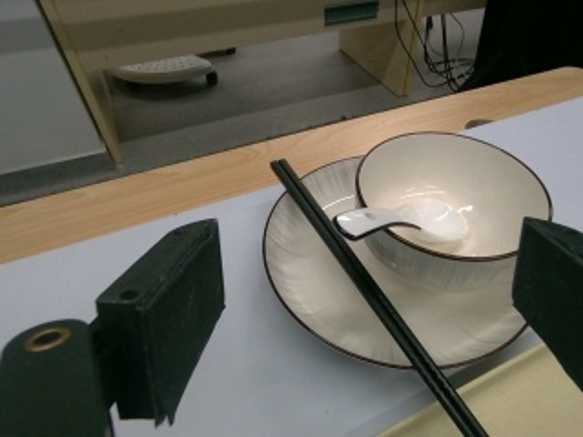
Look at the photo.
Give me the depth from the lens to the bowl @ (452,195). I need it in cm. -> Approximately 27 cm
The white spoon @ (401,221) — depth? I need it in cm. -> Approximately 21 cm
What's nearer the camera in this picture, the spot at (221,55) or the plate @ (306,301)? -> The plate @ (306,301)
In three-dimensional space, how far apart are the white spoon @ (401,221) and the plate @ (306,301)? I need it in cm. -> Approximately 8 cm
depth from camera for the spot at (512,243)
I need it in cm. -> Approximately 23 cm
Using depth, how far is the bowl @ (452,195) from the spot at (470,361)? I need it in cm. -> Approximately 12 cm
